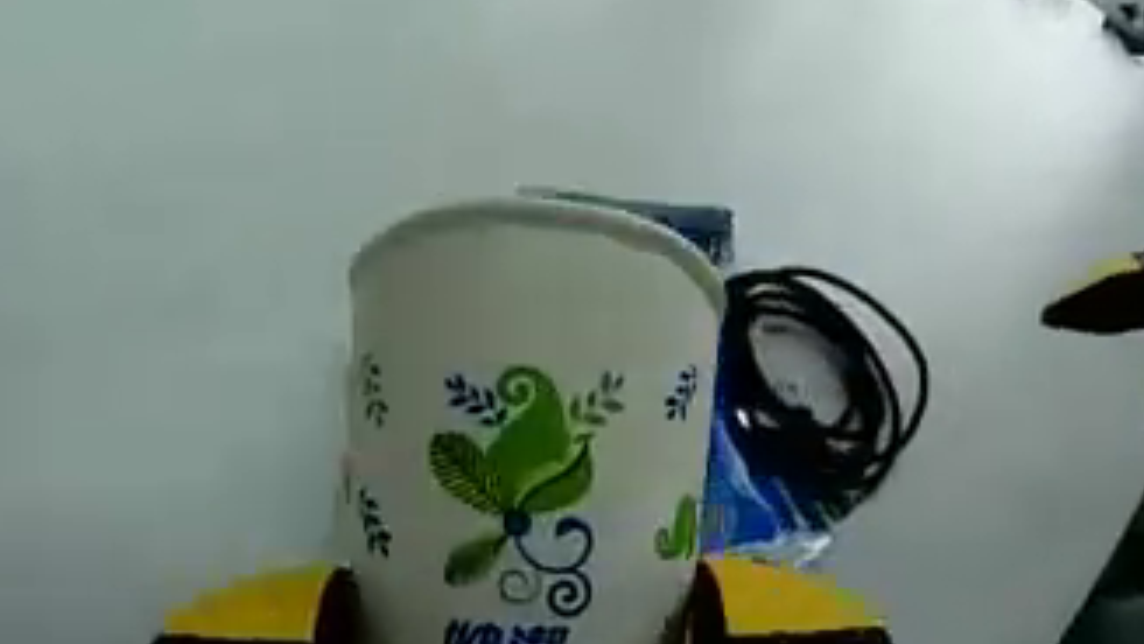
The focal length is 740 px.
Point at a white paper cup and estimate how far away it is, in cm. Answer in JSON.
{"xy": [537, 337], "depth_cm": 9.9}
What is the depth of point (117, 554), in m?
0.192
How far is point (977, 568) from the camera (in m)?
0.252
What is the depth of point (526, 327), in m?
0.100
